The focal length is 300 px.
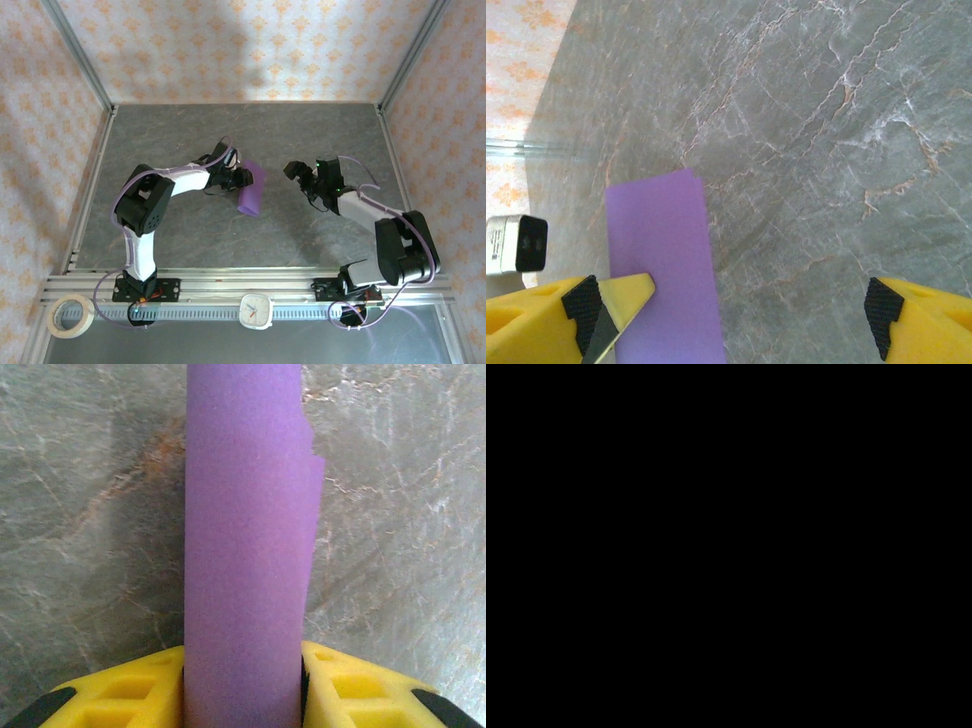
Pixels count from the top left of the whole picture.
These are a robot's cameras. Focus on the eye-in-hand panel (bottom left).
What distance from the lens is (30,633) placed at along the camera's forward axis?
75 mm

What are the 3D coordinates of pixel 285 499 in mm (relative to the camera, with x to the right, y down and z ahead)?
(10, -10, 63)

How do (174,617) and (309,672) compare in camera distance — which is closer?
(309,672)

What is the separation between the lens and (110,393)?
0.259 feet

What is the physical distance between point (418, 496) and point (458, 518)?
0.249ft

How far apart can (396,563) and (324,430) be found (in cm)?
10.2

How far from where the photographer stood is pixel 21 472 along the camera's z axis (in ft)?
0.230

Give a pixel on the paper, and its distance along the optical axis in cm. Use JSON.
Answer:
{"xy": [247, 547], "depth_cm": 6.2}

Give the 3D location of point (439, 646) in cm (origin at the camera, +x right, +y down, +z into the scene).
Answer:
(16.8, 8.4, 24.9)

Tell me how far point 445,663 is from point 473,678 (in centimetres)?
10.2

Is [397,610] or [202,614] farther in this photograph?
[397,610]

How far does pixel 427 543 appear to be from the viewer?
0.208 m

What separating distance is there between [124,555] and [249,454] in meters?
0.049

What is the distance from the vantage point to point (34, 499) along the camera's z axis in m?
0.072

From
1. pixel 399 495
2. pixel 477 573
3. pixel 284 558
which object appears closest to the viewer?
pixel 284 558

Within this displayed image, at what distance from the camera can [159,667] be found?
0.075 metres

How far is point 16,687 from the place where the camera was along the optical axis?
75 mm

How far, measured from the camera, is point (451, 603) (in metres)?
0.253
